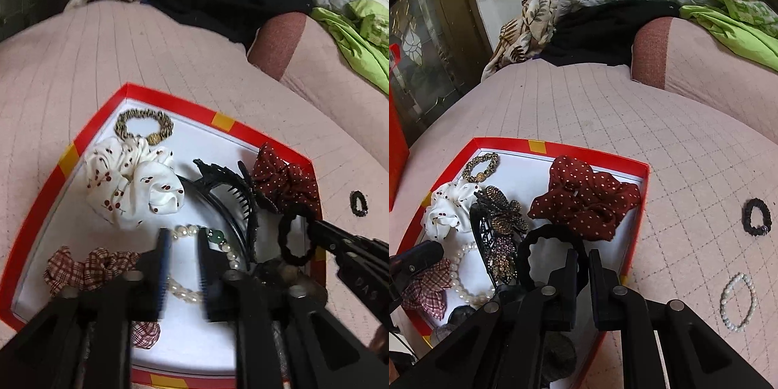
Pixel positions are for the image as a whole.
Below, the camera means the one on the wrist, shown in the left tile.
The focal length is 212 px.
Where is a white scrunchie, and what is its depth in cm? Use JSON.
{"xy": [130, 184], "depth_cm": 13.9}
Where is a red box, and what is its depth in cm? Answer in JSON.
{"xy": [46, 202], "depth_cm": 13.9}
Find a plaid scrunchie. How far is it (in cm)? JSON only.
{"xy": [82, 267], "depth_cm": 11.2}
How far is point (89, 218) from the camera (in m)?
0.158
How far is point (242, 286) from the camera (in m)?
0.069
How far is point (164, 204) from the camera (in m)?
0.162
